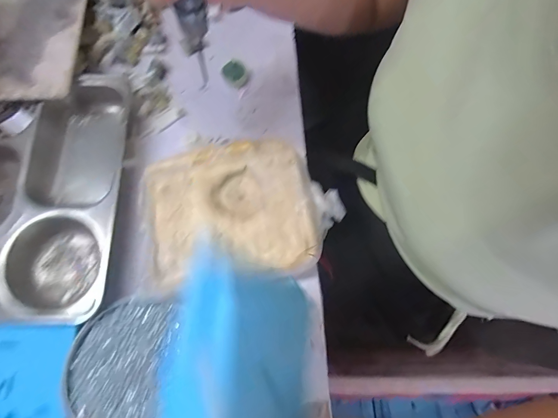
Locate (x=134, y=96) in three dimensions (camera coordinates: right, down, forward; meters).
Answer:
(-0.189, -0.148, 0.423)

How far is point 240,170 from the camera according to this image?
376 millimetres

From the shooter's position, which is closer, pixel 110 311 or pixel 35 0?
pixel 110 311

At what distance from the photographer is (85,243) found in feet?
1.188

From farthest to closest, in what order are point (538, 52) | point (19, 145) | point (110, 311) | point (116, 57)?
1. point (116, 57)
2. point (19, 145)
3. point (110, 311)
4. point (538, 52)

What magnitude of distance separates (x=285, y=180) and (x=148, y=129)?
7.62 inches

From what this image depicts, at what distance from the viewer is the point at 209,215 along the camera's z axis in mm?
359

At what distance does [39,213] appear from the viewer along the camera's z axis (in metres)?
0.346

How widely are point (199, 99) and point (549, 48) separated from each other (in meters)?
0.364

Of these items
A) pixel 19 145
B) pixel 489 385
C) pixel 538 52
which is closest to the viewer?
pixel 538 52

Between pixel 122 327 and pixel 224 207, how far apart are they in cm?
16.3

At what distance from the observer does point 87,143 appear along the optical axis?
403mm

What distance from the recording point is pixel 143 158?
0.397m

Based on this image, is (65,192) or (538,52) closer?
(538,52)

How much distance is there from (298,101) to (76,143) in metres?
0.284

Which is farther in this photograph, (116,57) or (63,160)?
(116,57)

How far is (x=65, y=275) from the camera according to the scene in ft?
1.167

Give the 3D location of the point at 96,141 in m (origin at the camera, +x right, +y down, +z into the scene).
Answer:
(-0.231, -0.085, 0.408)

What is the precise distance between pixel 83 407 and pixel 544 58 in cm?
45.0

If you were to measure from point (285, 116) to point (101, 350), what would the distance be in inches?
13.27

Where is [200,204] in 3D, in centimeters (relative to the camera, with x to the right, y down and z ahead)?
(-8.8, -0.5, 36.2)

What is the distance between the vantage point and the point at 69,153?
392mm

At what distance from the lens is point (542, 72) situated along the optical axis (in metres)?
0.179
